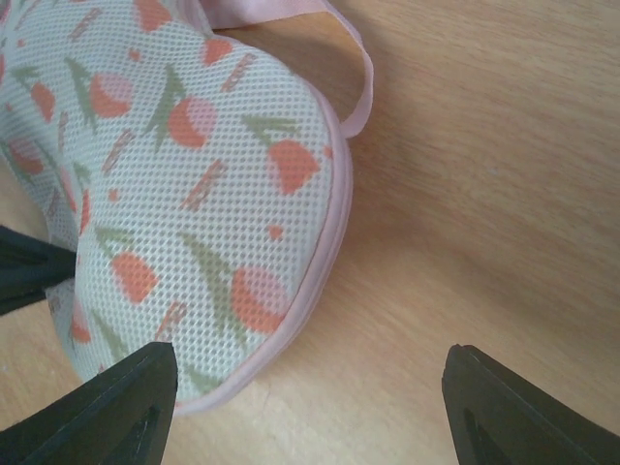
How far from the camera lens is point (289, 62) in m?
0.212

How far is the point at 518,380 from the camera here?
74 mm

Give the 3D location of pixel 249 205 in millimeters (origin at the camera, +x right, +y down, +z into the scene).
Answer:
(-23, -9, 152)

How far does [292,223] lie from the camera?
148mm

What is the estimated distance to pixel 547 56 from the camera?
158 mm

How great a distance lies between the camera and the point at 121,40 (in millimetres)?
190

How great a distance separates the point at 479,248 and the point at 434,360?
51 millimetres

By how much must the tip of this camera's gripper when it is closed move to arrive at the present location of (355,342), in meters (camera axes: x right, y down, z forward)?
(0.021, 0.018, 0.079)

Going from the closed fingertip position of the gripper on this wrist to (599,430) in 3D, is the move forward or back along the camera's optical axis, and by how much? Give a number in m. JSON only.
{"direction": "back", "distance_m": 0.037}

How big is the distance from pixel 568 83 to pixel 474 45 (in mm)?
43

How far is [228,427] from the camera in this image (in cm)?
19.5

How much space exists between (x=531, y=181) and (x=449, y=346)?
0.075m

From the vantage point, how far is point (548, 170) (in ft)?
0.498

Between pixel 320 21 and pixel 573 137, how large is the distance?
138mm

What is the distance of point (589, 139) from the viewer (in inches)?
5.81

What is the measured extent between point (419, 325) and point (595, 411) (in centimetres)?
6.6

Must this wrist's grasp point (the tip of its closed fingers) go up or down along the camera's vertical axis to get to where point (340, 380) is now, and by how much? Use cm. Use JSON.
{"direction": "down", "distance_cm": 3.5}

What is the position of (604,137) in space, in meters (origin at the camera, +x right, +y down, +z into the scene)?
(0.115, -0.036, 0.146)

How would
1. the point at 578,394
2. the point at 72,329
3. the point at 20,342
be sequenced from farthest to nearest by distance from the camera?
the point at 20,342
the point at 72,329
the point at 578,394

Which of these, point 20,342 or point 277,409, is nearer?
point 277,409

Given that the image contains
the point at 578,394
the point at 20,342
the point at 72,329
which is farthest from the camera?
the point at 20,342

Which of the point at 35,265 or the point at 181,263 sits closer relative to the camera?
the point at 181,263

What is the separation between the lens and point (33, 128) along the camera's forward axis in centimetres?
20.5

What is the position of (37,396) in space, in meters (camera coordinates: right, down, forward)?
(-0.185, 0.114, 0.258)

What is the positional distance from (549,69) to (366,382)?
0.508ft

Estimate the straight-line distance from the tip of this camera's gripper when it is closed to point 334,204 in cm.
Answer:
7.0
